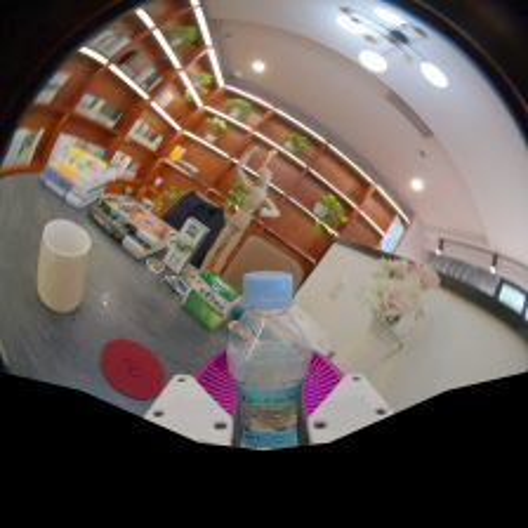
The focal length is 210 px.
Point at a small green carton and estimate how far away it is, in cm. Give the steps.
Location: (210, 298)
Opposite edges: (194, 285), (228, 314)
Size in the image = sqrt((228 - 194)^2 + (314 - 285)^2) = 45 px
Actual size ≈ 8.4 cm
Distance from the camera = focal length * actual size / size in the image = 210 * 8.4 / 45 = 39.2 cm
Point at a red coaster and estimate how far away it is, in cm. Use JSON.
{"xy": [128, 366], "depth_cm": 18.0}
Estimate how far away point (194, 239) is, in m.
0.46
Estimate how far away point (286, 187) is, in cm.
238.9
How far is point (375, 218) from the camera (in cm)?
247.6
